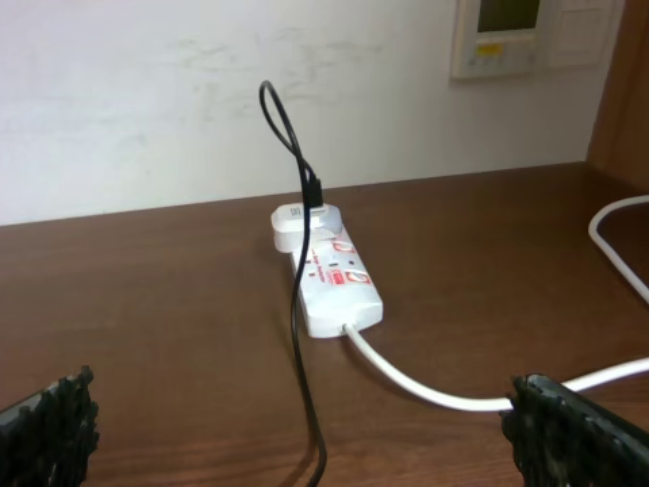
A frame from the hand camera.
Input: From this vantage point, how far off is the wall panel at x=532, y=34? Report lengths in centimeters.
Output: 58.0 centimeters.
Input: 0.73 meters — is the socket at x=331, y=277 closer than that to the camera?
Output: Yes.
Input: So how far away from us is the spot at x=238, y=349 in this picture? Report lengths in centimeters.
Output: 35.2 centimeters.
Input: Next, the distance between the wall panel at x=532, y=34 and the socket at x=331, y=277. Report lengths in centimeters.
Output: 44.4 centimeters.
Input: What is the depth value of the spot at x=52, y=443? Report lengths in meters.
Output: 0.077 meters.
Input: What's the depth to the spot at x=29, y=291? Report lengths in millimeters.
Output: 431 millimeters.
